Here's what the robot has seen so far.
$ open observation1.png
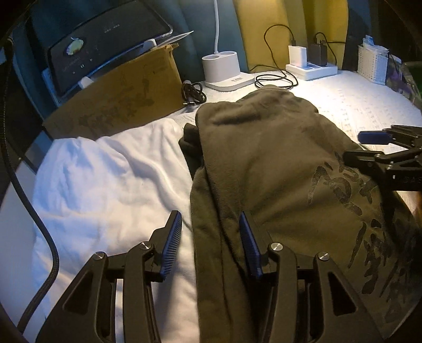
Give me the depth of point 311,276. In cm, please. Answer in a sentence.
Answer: The scene depth at point 311,276 is 6.0 centimeters.
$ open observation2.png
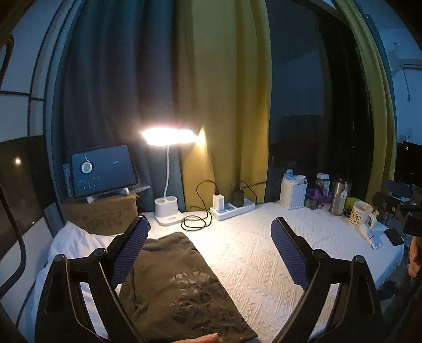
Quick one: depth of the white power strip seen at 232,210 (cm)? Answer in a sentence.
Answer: Seen from the camera, the white power strip seen at 232,210 lies at a depth of 62.5 centimeters.
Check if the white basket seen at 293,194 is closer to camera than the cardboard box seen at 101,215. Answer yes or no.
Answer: no
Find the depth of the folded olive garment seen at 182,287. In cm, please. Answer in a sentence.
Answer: The folded olive garment seen at 182,287 lies at roughly 28.0 centimeters from the camera.
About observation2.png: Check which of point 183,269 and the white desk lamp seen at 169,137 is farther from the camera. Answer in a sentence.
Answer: Comparing the white desk lamp seen at 169,137 and point 183,269, the more distant object is the white desk lamp seen at 169,137.
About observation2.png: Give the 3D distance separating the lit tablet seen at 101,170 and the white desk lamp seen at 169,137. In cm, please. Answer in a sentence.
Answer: Taking depth into account, the lit tablet seen at 101,170 and the white desk lamp seen at 169,137 are 26.1 centimeters apart.
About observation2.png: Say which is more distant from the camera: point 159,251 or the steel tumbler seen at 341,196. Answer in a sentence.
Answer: Comparing how far point 159,251 and the steel tumbler seen at 341,196 are from the camera, the farther is the steel tumbler seen at 341,196.
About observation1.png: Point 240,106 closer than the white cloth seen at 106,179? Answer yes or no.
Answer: no
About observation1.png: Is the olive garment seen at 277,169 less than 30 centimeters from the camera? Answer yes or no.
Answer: yes
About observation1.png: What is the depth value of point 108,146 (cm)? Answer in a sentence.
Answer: From the look of it, point 108,146 is 18.2 centimeters from the camera.
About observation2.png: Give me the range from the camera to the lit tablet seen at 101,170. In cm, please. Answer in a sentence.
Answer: The lit tablet seen at 101,170 appears at a camera distance of 46.5 centimeters.
